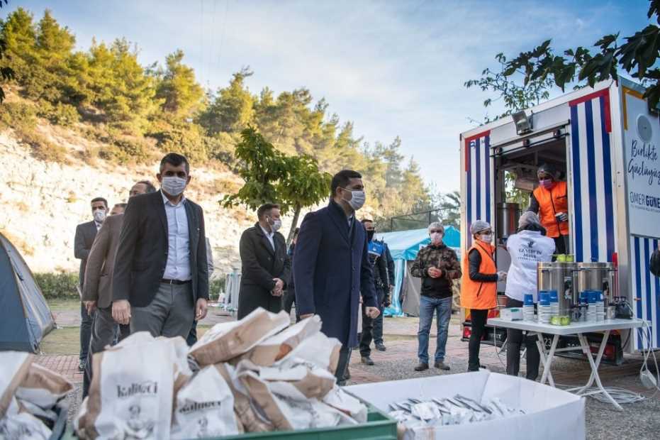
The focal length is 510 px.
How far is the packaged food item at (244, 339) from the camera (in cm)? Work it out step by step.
Edge pixels: (189, 356), (288, 314)
Physical size ~ 36.7 cm
Size in the image = sqrt((288 - 189)**2 + (356 - 314)**2) = 108 px
Depth = focal length * physical size / size in the image = 510 * 36.7 / 108 = 173.3 cm
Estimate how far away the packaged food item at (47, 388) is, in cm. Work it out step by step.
Edge pixels: (29, 368), (70, 392)
Physical size ~ 15.5 cm
Size in the image = sqrt((70 - 29)**2 + (392 - 368)**2) = 48 px
Depth = focal length * physical size / size in the image = 510 * 15.5 / 48 = 164.7 cm
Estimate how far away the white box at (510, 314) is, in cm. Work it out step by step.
Edge pixels: (499, 314), (523, 313)
Physical size ~ 20.5 cm
Size in the image = sqrt((523 - 499)**2 + (314 - 313)**2) = 24 px
Depth = focal length * physical size / size in the image = 510 * 20.5 / 24 = 435.6 cm
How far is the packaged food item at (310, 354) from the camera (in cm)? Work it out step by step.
Edge pixels: (279, 360), (336, 368)
Physical size ~ 20.4 cm
Size in the image = sqrt((336 - 279)**2 + (368 - 360)**2) = 58 px
Depth = focal length * physical size / size in the image = 510 * 20.4 / 58 = 179.4 cm
